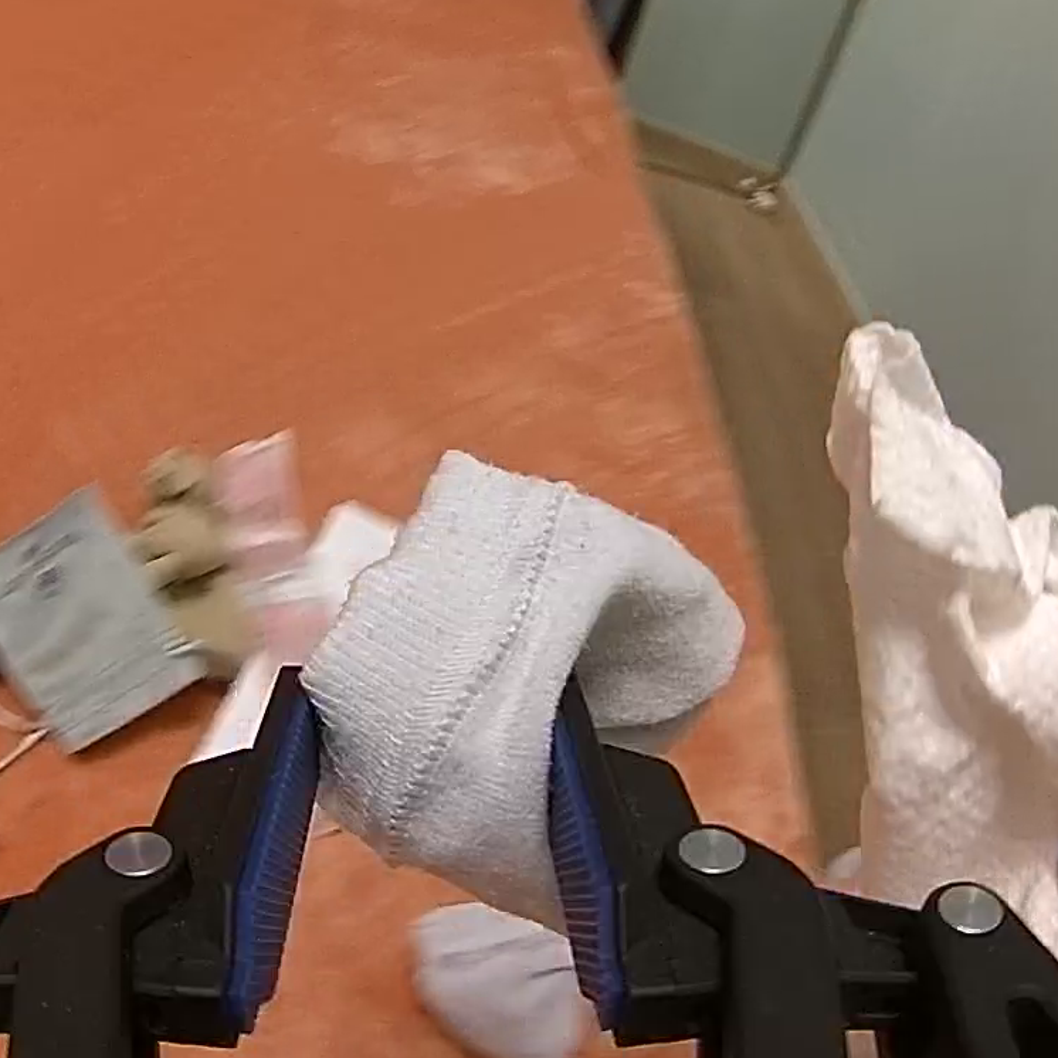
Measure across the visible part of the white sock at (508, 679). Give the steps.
True span ≈ 6.0 cm
Opposite edges: (385, 856), (625, 514)
Span in pixels = √((625 - 385)² + (856 - 514)²) = 418 px
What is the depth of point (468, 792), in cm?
10.8
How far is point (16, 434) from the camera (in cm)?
43.6
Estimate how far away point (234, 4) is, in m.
0.880
